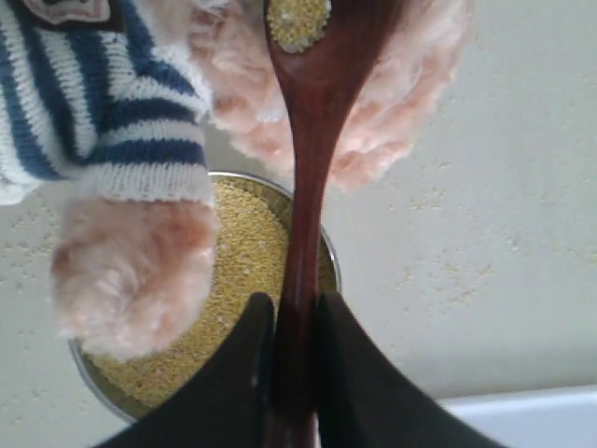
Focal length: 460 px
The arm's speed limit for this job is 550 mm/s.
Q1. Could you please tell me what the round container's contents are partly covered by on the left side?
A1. A fuzzy pink limb of what looks like a plush toy is over the left part of the round container.

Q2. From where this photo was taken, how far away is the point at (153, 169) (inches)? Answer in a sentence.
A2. The scene depth at the point at (153, 169) is 6.3 inches.

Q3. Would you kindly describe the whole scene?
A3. A dark gripper holds a reddish-brown wooden spoon with some small yellowish grains in its bowl. Below it is a round metal-rimmed container of similar grains, and beside it is a fuzzy pink plush toy in a blue and white striped knitted garment. A few grains are scattered on the pale surface.

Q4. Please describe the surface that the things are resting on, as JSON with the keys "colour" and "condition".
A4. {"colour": "pale grey", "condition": "some small grains scattered on it"}

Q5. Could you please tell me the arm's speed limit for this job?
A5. The arm's speed limit for this job is 550 mm/s.

